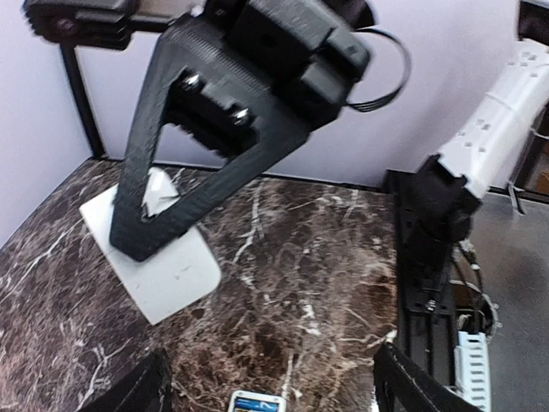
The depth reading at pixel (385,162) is 21.9 in.
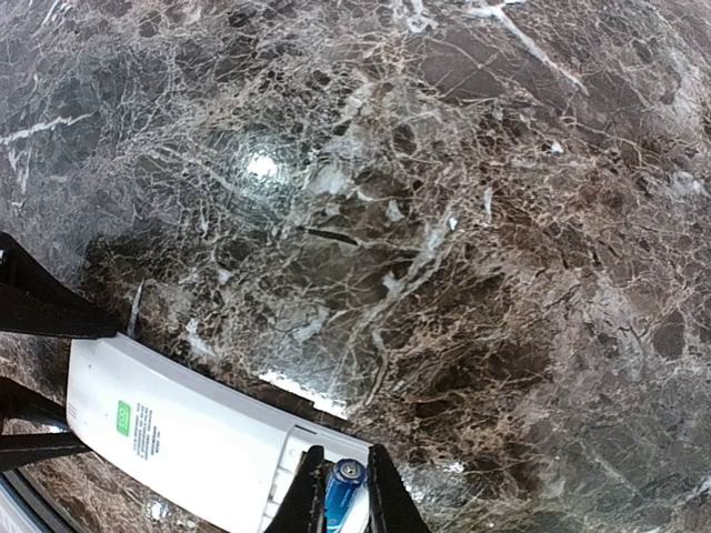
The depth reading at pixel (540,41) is 4.3 in.
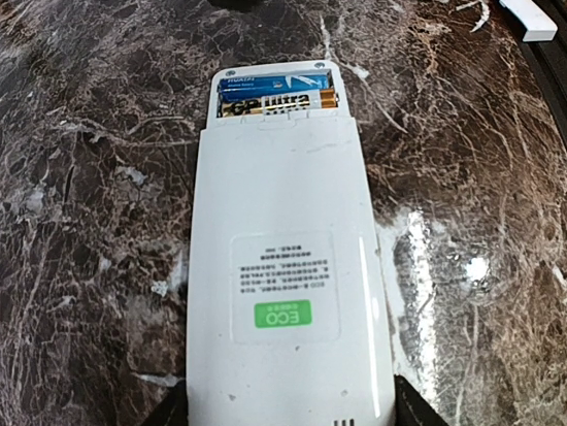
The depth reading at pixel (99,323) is 4.3 in.
